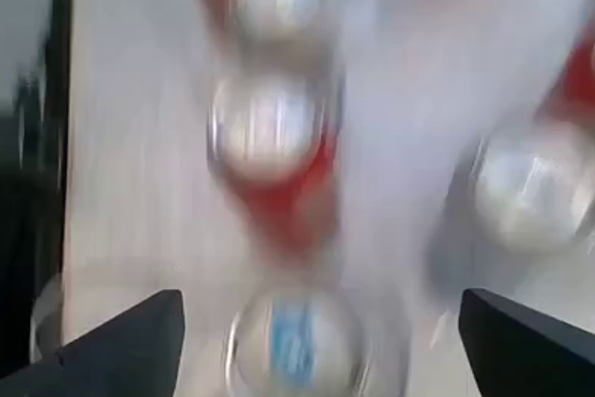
Input: how much left or right till im lined up with the can at <274, 118>
Output: 0.014 m left.
Input: how much further forward from the fingertips to the can at <274, 118>
Output: Approximately 0.141 m.
Input: What is the vertical displacement of the can at <274, 118> from the gripper axis in the tool frame?
Output: 0.020 m up.
